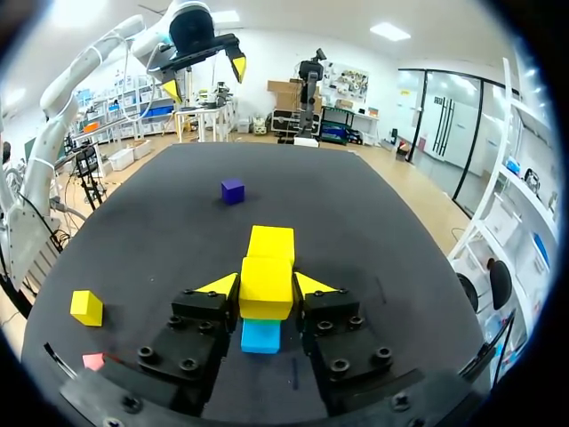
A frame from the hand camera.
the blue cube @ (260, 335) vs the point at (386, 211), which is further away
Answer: The point at (386, 211).
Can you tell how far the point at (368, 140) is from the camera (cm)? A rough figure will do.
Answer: 375 cm.
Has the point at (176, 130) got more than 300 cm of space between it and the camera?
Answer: Yes.
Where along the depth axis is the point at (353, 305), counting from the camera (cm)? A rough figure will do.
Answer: 7 cm.
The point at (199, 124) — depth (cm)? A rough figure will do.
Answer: 246 cm.
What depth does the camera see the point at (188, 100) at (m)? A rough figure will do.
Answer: 3.31 m.
